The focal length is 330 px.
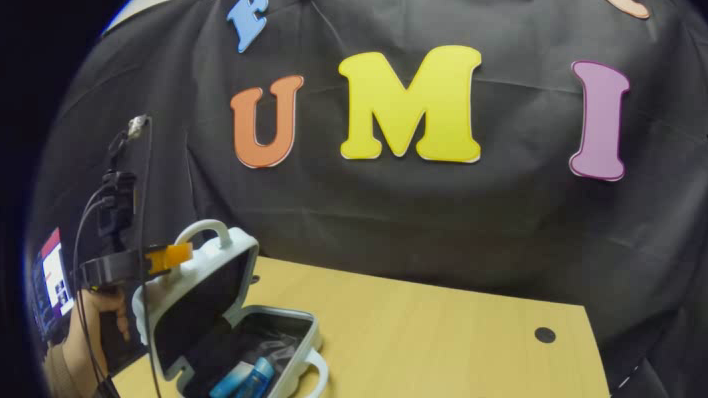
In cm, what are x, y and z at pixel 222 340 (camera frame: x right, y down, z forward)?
(-29.0, 31.0, 54.2)

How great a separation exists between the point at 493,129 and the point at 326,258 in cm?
63.8

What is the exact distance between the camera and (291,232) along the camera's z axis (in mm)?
988

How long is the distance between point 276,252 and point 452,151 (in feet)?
2.318

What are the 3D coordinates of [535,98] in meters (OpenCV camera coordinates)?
(0.366, -0.270, 0.554)

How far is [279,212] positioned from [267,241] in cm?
15.1

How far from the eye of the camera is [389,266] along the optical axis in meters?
0.842

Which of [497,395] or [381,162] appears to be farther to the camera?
[381,162]

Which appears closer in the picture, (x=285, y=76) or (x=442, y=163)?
(x=442, y=163)

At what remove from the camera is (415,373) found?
47.9 cm

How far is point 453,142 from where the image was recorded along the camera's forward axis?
660mm

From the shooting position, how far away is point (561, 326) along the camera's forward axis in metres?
0.535

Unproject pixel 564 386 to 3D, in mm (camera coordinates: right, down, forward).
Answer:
(381, 375, 366)

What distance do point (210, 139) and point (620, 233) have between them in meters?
1.335

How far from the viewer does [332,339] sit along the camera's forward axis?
23.93 inches

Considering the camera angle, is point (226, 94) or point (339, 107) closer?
point (339, 107)

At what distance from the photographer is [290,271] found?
95.1 centimetres

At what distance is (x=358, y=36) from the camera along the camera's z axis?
71.1 centimetres

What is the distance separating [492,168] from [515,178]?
0.057 m

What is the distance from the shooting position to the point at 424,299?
72.3cm

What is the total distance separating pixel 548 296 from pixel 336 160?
0.693m
